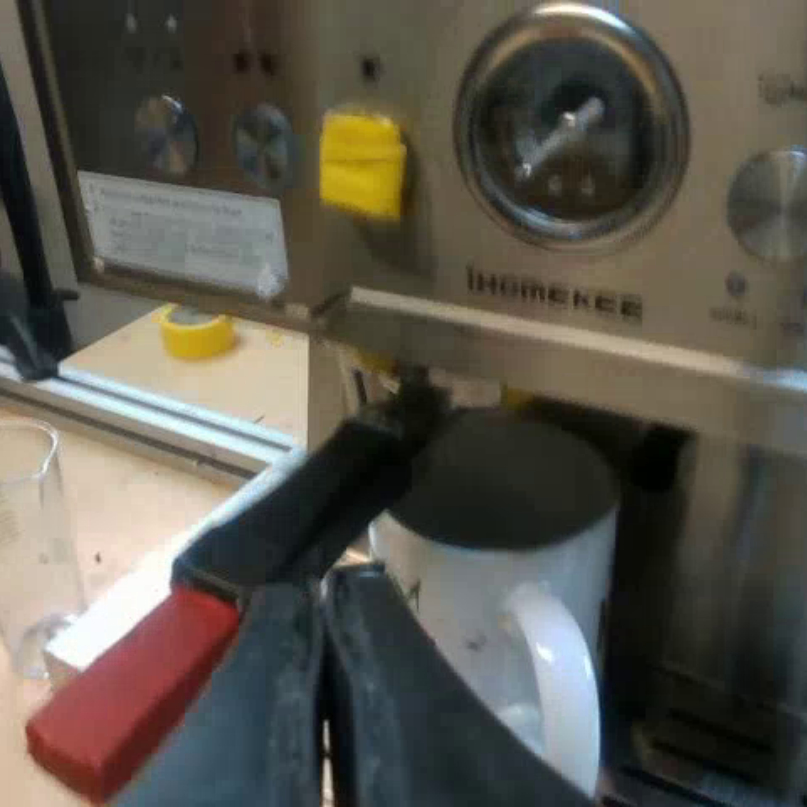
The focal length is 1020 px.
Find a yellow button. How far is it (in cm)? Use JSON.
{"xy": [362, 150], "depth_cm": 22.5}
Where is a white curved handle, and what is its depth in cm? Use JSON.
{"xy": [552, 634], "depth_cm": 29.6}
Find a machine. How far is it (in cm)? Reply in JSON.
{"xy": [574, 205], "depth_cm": 20.9}
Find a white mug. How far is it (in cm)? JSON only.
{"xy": [496, 547], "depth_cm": 30.7}
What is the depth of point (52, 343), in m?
0.952
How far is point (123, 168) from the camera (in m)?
0.274
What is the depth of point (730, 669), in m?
0.367
